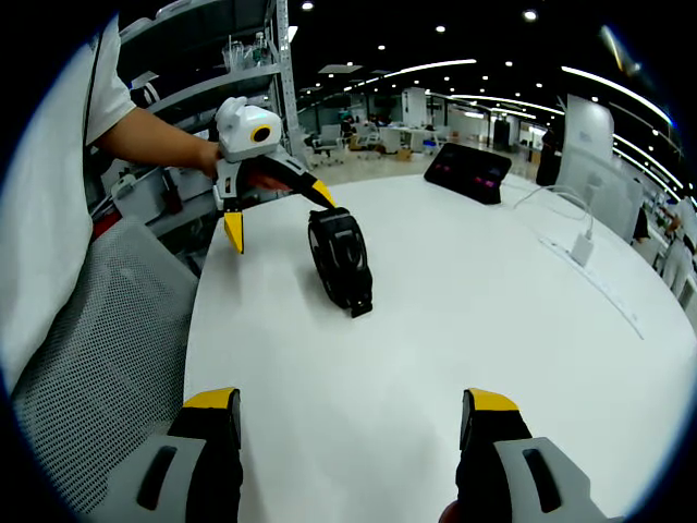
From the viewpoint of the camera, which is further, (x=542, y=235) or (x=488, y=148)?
(x=488, y=148)

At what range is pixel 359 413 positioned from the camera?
0.15 meters

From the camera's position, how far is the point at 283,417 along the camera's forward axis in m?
0.15

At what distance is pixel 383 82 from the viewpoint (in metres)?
4.13

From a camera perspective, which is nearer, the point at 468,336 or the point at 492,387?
the point at 492,387

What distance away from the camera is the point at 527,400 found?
132 mm

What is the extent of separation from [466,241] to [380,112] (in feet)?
19.24

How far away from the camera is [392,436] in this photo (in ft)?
0.44

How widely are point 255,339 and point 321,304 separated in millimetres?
82

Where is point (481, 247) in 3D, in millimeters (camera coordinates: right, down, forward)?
(194, -42, 301)

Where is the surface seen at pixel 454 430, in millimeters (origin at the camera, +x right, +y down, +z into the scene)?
(76, 114, 130)

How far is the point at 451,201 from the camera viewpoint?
0.45 meters

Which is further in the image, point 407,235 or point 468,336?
point 407,235

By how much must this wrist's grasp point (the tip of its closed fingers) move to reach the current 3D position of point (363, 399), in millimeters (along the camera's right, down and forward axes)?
(5, 34, 37)

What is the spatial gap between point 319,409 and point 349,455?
45 millimetres

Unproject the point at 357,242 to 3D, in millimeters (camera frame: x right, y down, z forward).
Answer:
(6, -32, 213)

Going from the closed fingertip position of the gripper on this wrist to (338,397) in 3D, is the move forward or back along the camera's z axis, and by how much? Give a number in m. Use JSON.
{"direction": "forward", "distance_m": 0.040}

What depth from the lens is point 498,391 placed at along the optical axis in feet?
0.48

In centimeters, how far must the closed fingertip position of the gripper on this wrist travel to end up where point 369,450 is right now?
6.1

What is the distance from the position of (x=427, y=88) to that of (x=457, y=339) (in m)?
6.18

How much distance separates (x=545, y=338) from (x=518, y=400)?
0.276 ft

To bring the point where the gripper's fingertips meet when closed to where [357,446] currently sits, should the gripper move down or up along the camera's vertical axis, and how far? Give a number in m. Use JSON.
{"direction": "down", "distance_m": 0.059}

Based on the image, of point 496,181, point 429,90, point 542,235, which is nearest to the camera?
point 542,235

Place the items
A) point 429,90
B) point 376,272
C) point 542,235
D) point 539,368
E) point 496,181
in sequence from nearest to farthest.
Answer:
point 539,368 → point 376,272 → point 542,235 → point 496,181 → point 429,90

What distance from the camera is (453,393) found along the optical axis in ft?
0.50

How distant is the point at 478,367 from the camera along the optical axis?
6.56 inches

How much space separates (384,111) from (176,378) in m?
6.18
